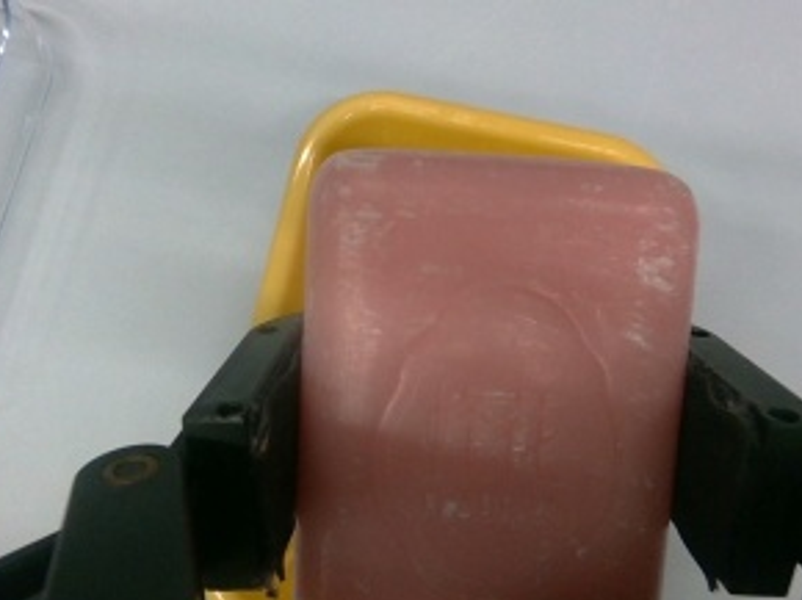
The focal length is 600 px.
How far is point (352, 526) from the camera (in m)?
0.071
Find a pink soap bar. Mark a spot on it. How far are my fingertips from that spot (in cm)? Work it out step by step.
Where the fingertips would meet: pixel (461, 366), depth ≈ 11.2 cm
Pink soap bar: pixel (499, 300), depth ≈ 6.5 cm
Ahead = object depth − fingertip depth = 6.5 − 11.2 = -4.7 cm
Right of the fingertips ≈ 0.0 cm
Down from the fingertips ≈ -1.0 cm
Total distance = √(ahead² + right² + down²) = √((-4.7)² + 0.0² + (-1.0)²) = 4.8 cm
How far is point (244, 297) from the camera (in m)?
0.175
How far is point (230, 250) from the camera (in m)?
0.177
